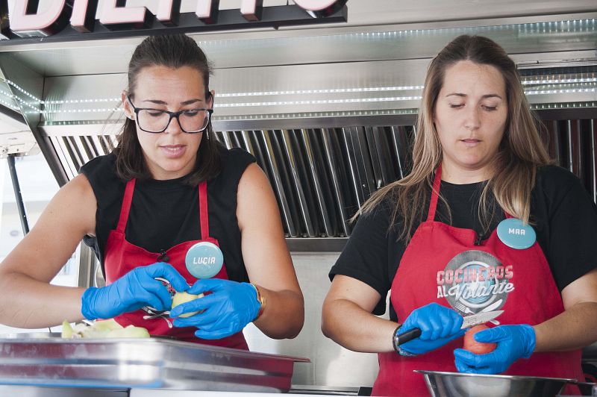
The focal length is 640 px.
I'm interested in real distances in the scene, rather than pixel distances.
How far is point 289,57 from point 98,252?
53.7 inches

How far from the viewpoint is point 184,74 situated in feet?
6.41

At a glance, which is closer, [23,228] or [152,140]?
[152,140]

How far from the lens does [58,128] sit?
3248 mm

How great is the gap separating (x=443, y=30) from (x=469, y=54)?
0.77 metres

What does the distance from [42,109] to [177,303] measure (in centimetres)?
218

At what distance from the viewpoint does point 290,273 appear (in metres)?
1.91

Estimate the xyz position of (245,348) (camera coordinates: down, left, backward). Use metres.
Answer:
(0.48, 0.17, -2.06)

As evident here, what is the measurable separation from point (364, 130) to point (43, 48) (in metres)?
1.53

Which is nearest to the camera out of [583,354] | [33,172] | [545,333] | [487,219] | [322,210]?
[545,333]

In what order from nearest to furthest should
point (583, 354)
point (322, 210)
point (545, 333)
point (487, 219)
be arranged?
1. point (545, 333)
2. point (487, 219)
3. point (583, 354)
4. point (322, 210)

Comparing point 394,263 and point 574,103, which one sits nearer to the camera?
point 394,263

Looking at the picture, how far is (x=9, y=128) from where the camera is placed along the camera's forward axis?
3.46 m

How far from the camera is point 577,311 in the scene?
1637mm

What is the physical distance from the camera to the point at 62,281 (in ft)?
12.9

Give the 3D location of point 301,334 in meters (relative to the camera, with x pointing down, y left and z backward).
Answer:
(0.66, -0.02, -3.11)

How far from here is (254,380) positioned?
1.33 metres

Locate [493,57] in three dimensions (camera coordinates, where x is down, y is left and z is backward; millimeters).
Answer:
(-430, -594, -1951)

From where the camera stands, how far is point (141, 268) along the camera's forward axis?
5.05 feet

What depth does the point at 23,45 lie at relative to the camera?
2949mm

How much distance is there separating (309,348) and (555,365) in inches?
61.6

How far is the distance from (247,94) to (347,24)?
0.63 meters
